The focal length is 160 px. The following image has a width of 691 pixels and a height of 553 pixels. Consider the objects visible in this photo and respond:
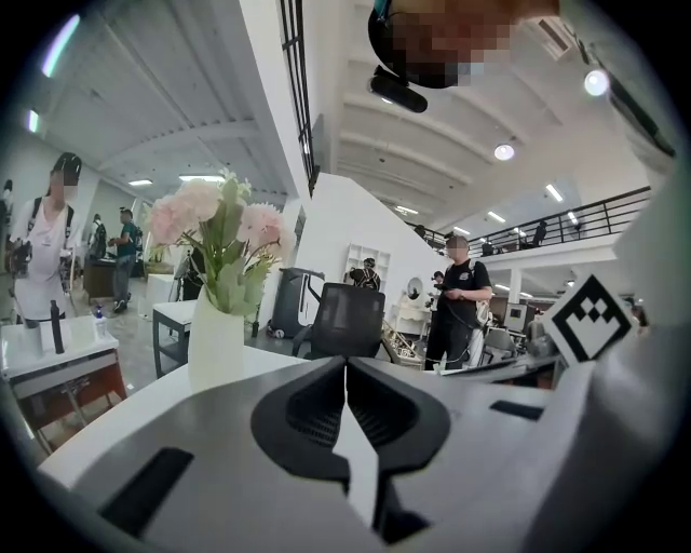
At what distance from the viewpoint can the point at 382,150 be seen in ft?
16.97

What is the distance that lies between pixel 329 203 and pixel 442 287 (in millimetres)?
3335

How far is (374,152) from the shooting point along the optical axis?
540.8 cm

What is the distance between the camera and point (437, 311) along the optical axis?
4.499ft

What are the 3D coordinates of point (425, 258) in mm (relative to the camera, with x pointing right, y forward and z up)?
(2188, 4098, 448)

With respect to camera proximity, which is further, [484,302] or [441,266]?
[441,266]

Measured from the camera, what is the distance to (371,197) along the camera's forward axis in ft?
12.85

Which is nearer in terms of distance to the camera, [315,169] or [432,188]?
[315,169]

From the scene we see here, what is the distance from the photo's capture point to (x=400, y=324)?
375.4 centimetres

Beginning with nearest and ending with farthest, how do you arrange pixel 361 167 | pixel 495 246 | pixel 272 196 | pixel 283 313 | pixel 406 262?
1. pixel 283 313
2. pixel 272 196
3. pixel 406 262
4. pixel 495 246
5. pixel 361 167

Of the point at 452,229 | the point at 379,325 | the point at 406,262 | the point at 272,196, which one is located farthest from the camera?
the point at 452,229

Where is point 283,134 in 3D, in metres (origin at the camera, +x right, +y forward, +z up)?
(-0.706, 1.477, 1.636)

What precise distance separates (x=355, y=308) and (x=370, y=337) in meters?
0.24

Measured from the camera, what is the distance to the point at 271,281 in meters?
2.77

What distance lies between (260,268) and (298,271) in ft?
7.53

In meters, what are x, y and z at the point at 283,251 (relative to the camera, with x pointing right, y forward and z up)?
(-0.080, 0.206, 0.032)

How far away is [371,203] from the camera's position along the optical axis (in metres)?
3.90

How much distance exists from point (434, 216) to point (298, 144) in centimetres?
877.1

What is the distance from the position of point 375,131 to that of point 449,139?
2.56 meters

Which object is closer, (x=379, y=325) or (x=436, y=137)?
(x=379, y=325)

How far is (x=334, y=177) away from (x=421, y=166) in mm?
4148

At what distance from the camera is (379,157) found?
18.224 ft

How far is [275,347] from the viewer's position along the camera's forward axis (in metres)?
2.03
